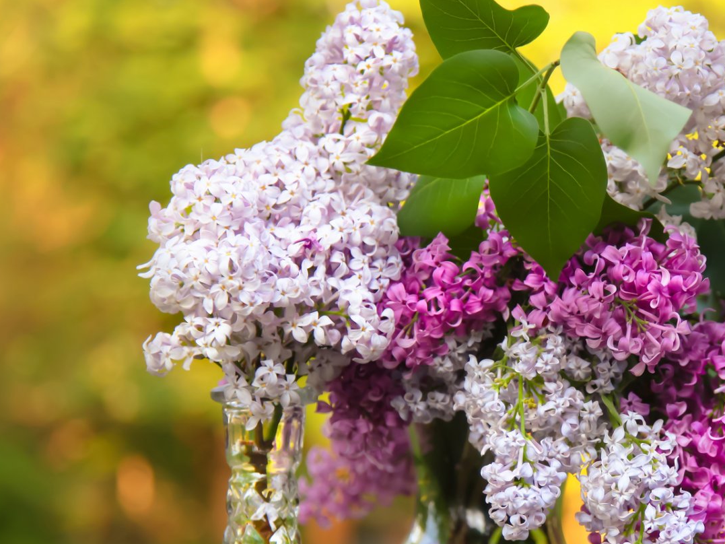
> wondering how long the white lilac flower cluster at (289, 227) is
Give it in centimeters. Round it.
19
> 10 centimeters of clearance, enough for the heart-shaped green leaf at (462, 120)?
Yes
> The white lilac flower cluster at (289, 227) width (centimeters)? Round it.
11
